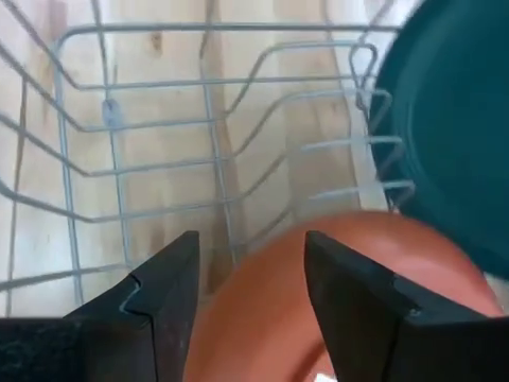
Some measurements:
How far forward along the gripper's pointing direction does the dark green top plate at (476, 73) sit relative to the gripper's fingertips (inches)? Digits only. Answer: 4.9
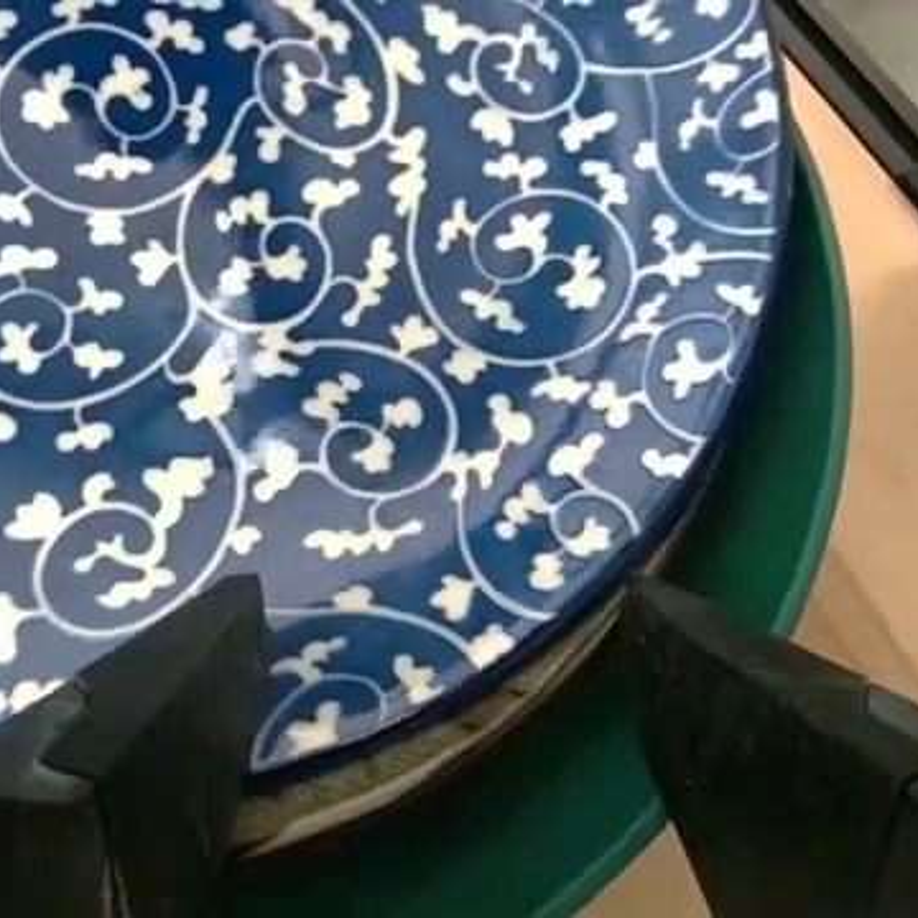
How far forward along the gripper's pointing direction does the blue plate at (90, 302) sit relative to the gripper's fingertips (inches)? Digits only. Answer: 1.4
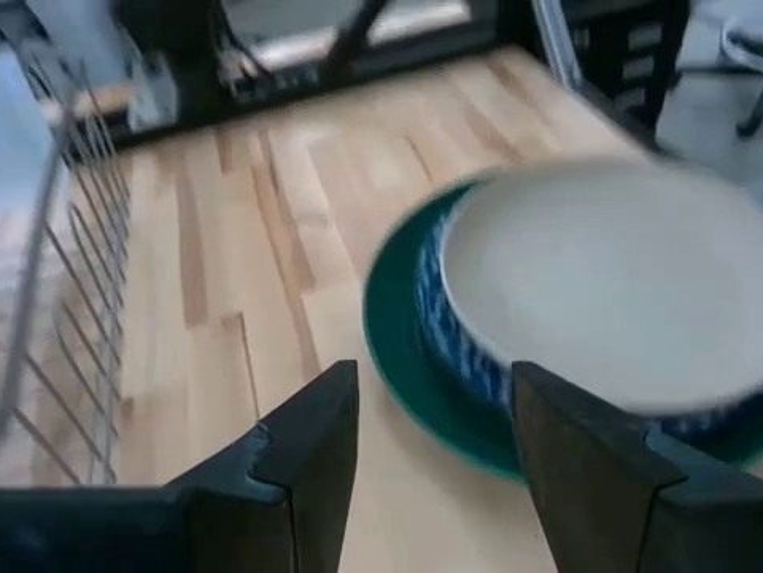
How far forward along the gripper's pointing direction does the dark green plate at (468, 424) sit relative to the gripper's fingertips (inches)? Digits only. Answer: 5.0
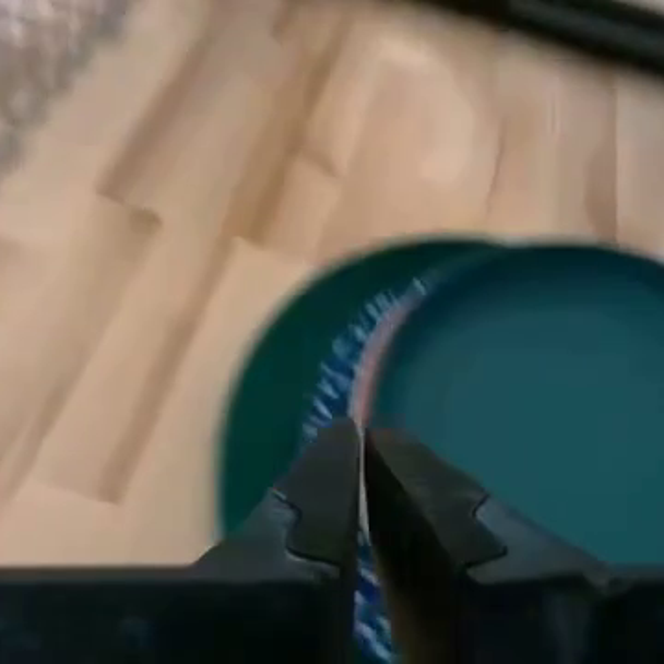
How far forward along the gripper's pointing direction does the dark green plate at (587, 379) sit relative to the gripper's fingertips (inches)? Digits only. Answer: 5.6
